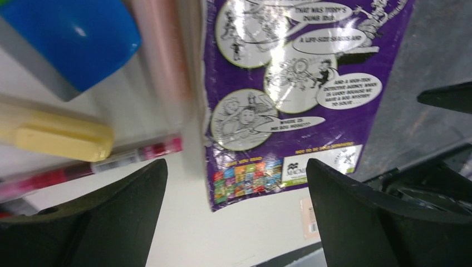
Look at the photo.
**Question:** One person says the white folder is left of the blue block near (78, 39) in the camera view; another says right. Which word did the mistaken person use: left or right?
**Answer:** Left.

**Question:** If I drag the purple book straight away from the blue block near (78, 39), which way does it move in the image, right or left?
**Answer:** Right.

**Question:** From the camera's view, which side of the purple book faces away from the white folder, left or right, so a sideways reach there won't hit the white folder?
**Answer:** Right.

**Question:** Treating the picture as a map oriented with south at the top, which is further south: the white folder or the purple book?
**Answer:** The purple book.

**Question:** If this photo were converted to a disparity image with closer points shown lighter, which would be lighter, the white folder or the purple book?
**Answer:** The purple book.

